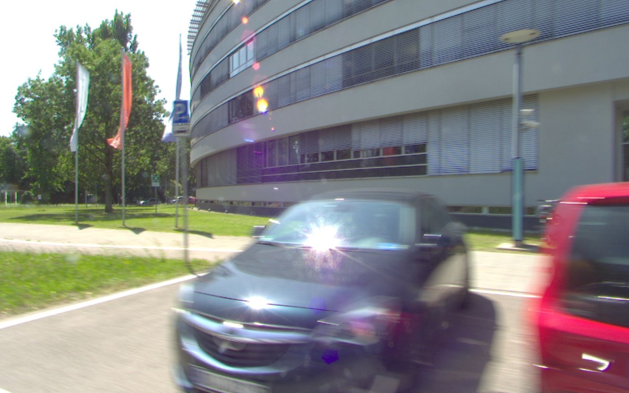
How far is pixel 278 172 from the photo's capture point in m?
26.2

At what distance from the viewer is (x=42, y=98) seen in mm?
24515

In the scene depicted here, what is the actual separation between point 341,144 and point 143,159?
22708 millimetres

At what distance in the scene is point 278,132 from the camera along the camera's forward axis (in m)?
24.9

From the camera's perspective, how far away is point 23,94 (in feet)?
87.4

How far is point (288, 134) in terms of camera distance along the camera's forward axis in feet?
79.6

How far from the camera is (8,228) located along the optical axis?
16.1 meters

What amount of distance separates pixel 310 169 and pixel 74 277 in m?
17.8

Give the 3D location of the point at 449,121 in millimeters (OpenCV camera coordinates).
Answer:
(5481, -2955, 17700)

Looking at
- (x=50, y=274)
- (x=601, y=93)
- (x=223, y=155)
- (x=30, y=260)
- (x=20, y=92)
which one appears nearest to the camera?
(x=50, y=274)

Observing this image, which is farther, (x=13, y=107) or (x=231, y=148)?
(x=231, y=148)

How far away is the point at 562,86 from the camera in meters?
14.4

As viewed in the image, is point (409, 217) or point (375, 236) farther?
point (375, 236)

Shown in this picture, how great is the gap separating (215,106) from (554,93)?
2479 centimetres

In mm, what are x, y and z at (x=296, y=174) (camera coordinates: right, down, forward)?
(-1054, -1272, 24829)

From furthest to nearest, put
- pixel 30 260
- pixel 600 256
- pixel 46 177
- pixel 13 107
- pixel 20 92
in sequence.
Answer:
pixel 46 177, pixel 20 92, pixel 13 107, pixel 30 260, pixel 600 256

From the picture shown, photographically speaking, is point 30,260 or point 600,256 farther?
point 30,260

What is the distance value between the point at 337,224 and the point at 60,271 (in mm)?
5038

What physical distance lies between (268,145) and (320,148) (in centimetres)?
547

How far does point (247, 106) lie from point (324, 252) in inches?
1031

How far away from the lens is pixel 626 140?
15492 mm

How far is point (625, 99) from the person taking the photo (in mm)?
14015

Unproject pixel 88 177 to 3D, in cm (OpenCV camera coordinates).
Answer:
(-1896, -159, 3446)
